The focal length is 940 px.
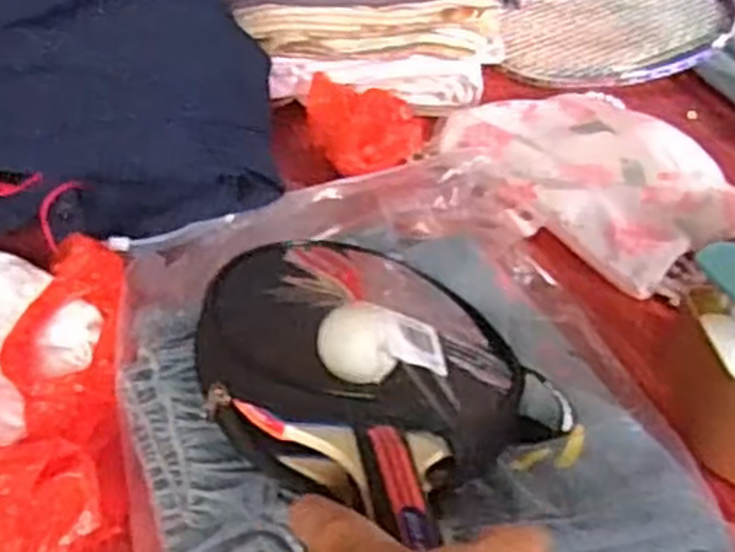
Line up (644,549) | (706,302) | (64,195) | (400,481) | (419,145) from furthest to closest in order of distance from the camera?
(419,145)
(64,195)
(706,302)
(644,549)
(400,481)

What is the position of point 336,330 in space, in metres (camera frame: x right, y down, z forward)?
(-0.016, 0.026, 0.455)

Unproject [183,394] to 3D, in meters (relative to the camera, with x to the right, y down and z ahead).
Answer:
(-0.095, 0.061, 0.482)

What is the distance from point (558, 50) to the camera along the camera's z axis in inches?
33.66

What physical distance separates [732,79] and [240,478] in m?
0.57

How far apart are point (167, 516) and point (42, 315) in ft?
0.54

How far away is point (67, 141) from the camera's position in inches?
24.48

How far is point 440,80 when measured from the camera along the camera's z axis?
77.0 centimetres

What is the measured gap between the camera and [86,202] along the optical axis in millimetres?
625

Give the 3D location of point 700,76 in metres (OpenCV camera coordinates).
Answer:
(0.282, -0.171, 0.827)

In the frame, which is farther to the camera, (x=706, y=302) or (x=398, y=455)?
(x=706, y=302)

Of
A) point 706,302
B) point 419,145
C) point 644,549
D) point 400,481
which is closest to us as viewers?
point 400,481

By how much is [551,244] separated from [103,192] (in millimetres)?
309

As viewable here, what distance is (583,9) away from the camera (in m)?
0.89

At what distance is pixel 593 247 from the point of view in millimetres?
648

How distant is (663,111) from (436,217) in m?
0.27

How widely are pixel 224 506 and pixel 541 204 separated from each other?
335 mm

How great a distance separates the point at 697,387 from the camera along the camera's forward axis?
53.6cm

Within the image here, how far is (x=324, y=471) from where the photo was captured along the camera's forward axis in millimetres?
442

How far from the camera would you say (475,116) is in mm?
722

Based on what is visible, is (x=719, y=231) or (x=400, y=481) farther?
(x=719, y=231)

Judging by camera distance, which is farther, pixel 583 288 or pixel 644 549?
pixel 583 288

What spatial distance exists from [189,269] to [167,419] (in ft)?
0.53
